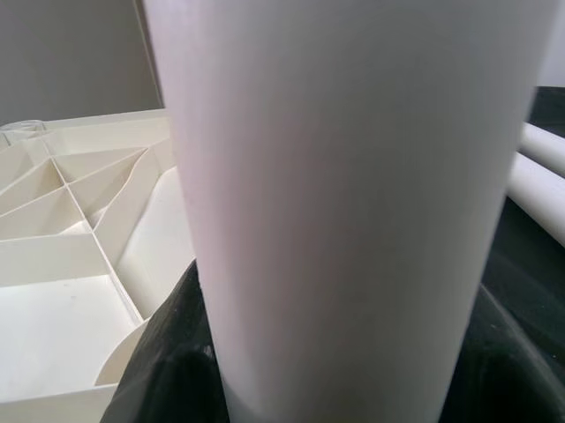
[INFO] closer: the point at [99, 323] or the point at [209, 99]: point at [209, 99]
[INFO] the point at [41, 321] z distance from camera (cm): 23.4
[INFO] 3D dist the point at [41, 321] to the point at [422, 29] (cm): 27.9
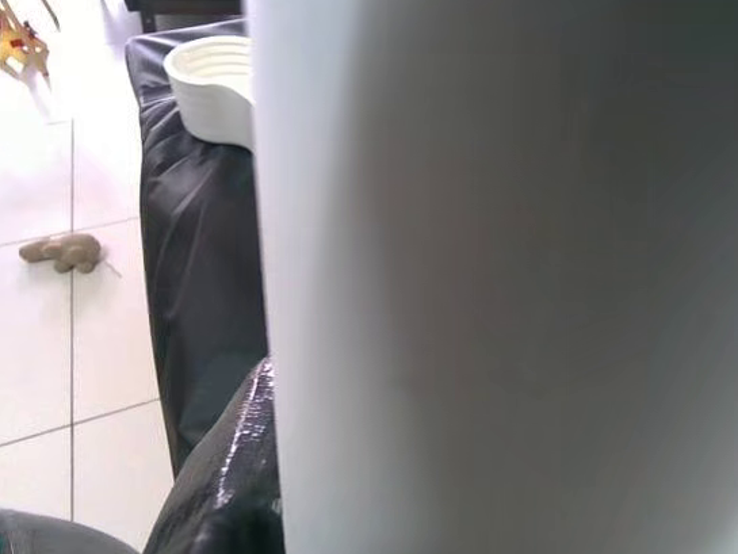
[INFO] closer: the point at [264, 473] or the point at [554, 161]: point at [554, 161]
[INFO] the point at [459, 62] z distance from camera (cm): 4.3
[INFO] 3D dist the point at [222, 491] to the point at [656, 259] (cm): 5.4
